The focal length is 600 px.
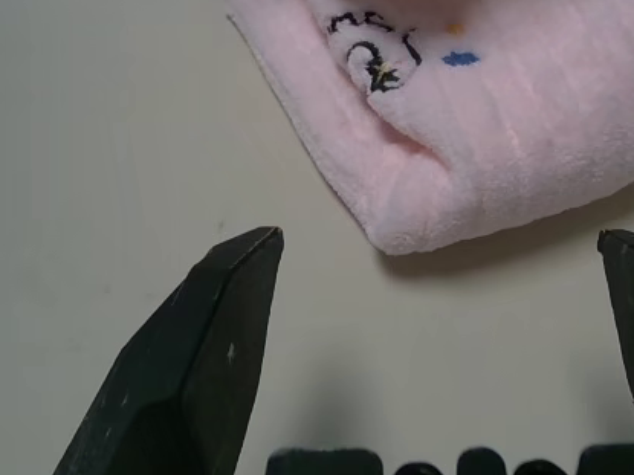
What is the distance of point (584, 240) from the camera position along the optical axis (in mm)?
187

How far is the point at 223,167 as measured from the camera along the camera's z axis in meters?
0.20

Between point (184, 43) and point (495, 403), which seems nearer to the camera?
point (495, 403)

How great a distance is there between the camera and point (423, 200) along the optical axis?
0.588 feet

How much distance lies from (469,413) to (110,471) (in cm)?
10.4

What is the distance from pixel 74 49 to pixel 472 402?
17.9 centimetres

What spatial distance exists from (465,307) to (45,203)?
12.5 cm

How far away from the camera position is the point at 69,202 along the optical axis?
0.18 metres

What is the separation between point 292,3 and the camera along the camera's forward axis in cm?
22.9

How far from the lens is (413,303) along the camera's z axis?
6.81 inches

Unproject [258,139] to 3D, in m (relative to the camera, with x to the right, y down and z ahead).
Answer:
(-0.019, -0.033, 0.203)

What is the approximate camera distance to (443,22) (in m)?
0.21

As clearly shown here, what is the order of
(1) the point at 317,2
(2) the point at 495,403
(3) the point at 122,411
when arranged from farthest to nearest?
(1) the point at 317,2
(2) the point at 495,403
(3) the point at 122,411

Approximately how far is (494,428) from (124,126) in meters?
0.14

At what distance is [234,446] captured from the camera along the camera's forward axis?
10.1 centimetres

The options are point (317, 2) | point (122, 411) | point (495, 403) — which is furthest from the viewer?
point (317, 2)

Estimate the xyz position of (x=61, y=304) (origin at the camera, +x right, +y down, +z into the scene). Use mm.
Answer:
(-66, 17, 166)

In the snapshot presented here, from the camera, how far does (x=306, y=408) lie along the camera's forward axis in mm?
155

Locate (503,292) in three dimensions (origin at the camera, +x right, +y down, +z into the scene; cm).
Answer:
(5.5, 1.6, 17.6)

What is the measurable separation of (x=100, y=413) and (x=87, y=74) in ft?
0.53

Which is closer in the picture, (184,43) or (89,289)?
(89,289)

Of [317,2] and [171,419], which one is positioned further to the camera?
[317,2]

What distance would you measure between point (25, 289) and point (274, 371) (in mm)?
69
